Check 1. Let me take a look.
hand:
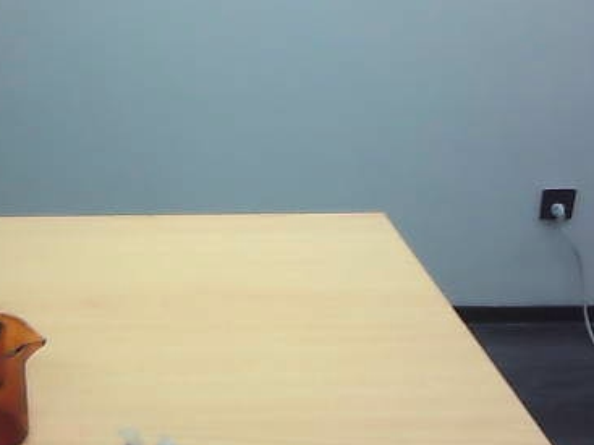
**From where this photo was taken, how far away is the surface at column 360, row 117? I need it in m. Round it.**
Maybe 1.88 m.

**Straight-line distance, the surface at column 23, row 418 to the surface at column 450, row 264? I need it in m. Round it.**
roughly 1.82 m

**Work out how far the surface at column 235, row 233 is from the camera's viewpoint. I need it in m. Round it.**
Around 0.71 m.

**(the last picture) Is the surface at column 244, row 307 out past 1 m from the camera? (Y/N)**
N.

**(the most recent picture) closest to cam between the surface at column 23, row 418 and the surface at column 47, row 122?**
The surface at column 23, row 418 is the nearer one.

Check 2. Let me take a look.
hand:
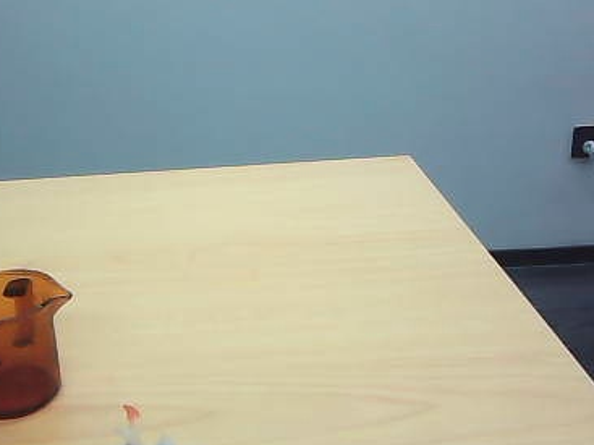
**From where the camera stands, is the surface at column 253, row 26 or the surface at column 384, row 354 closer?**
Looks like the surface at column 384, row 354.

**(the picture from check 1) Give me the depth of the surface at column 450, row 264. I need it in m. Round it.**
That's 2.13 m.

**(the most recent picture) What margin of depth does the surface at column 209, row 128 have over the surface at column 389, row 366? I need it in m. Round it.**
1.37 m more distance.

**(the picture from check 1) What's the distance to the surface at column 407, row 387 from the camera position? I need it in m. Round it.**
Maybe 0.48 m.

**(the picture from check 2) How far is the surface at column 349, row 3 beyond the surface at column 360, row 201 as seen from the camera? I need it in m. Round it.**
Estimated 1.09 m.

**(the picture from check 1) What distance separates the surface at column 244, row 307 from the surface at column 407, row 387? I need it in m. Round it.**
That's roughly 0.15 m.

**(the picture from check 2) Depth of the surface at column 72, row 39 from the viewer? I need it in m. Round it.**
The camera is 1.64 m from the surface at column 72, row 39.

